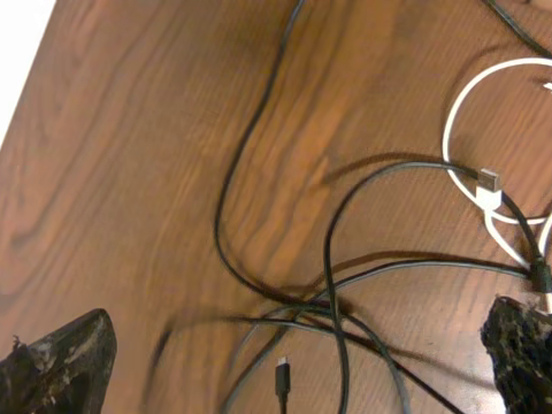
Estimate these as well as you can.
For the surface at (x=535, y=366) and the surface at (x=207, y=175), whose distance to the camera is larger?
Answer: The surface at (x=207, y=175).
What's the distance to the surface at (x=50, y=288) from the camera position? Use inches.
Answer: 15.6 inches.
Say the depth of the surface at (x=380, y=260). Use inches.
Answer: 11.1 inches.
